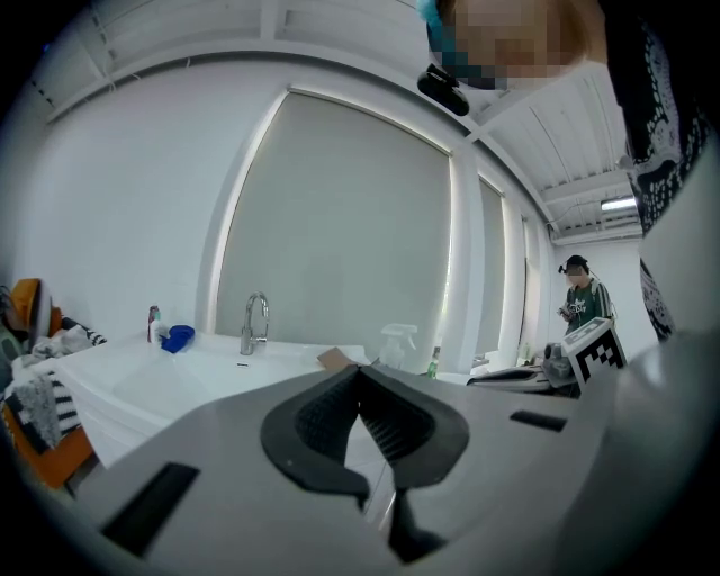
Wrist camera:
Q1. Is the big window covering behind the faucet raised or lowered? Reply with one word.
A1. Lowered

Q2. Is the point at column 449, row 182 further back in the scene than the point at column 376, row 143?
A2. yes

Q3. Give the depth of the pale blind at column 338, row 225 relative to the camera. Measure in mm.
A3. 976

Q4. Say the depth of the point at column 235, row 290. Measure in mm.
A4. 773

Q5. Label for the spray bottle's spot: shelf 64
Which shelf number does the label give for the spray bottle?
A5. Shelf 64

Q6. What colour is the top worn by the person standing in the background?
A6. Dark green

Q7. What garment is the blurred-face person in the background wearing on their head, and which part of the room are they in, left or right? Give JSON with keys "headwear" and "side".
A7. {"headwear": "cap", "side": "right"}

